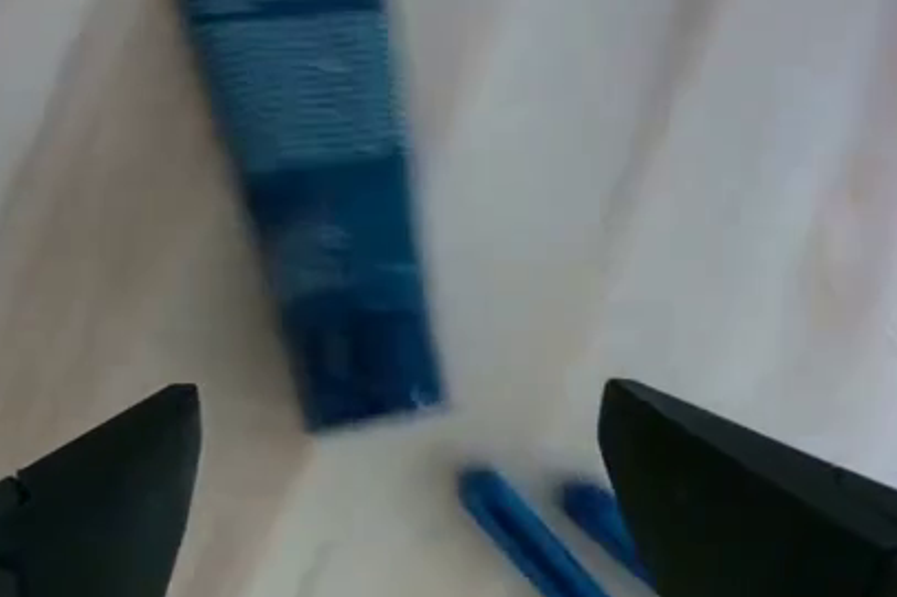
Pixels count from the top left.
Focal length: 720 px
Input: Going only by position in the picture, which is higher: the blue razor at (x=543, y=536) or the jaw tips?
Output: In the picture, the jaw tips appear higher than the blue razor at (x=543, y=536).
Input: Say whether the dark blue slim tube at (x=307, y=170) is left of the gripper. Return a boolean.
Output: true
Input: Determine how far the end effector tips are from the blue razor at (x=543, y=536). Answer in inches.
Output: The gap is 2.4 inches.
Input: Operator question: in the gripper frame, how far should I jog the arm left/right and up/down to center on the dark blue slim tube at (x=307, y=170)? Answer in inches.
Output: Go 0.7 inches left and 1.2 inches up.
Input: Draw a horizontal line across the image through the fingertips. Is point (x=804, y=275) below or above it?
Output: In the image, point (x=804, y=275) is above the fingertips.
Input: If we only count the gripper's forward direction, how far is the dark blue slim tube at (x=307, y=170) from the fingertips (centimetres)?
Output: I'd say 3.9 centimetres.
